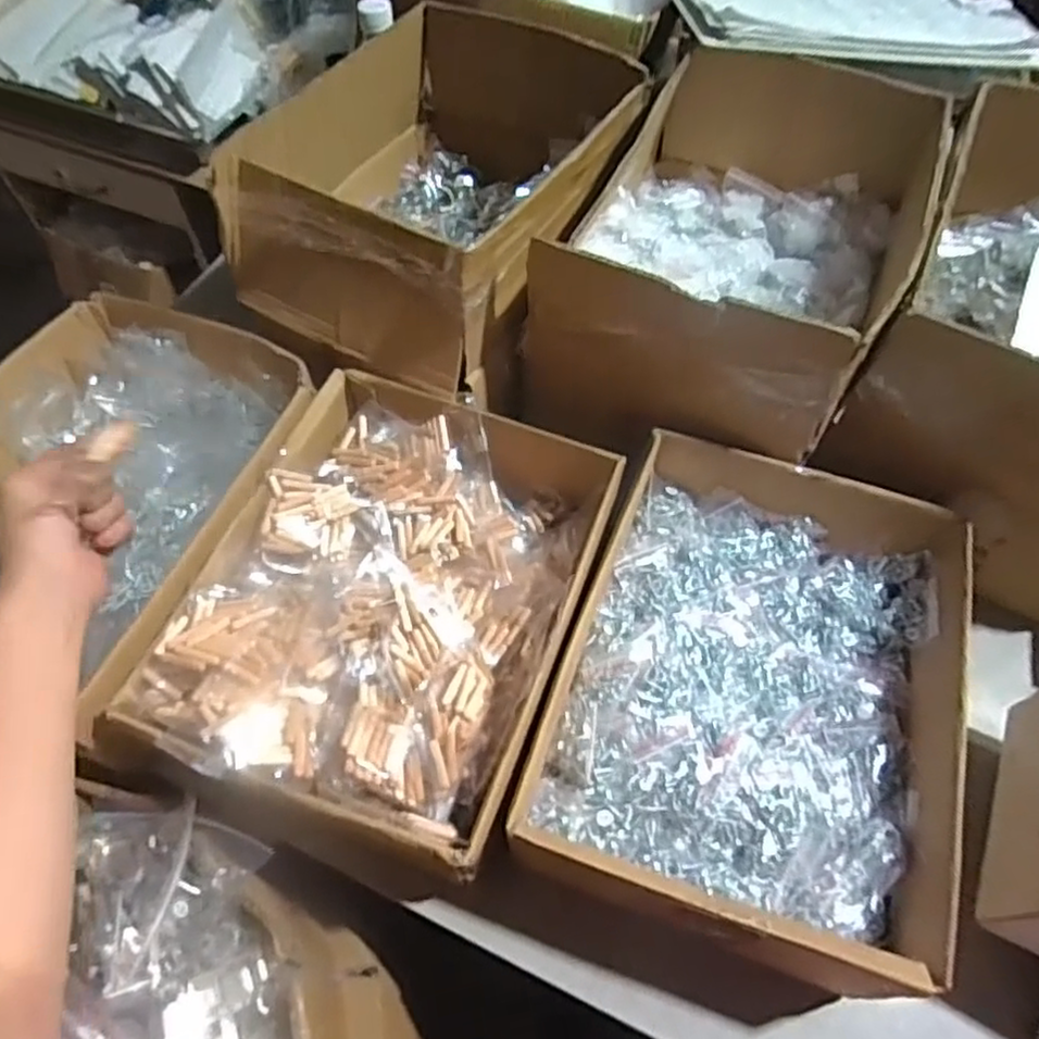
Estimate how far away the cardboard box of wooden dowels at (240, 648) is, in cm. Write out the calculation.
Opposite edges: (434, 398), (273, 837)
Actual size ≈ 34.3 cm
Size in the image = sqrt((434 - 273)^2 + (837 - 398)^2) = 468 px
Focal length ≈ 740 px
Distance = focal length * actual size / size in the image = 740 * 34.3 / 468 = 54.2 cm
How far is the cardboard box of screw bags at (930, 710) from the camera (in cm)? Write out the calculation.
Opposite edges: (882, 487), (720, 947)
Actual size ≈ 34.1 cm
Size in the image = sqrt((882 - 720)^2 + (947 - 487)^2) = 488 px
Distance = focal length * actual size / size in the image = 740 * 34.1 / 488 = 51.7 cm
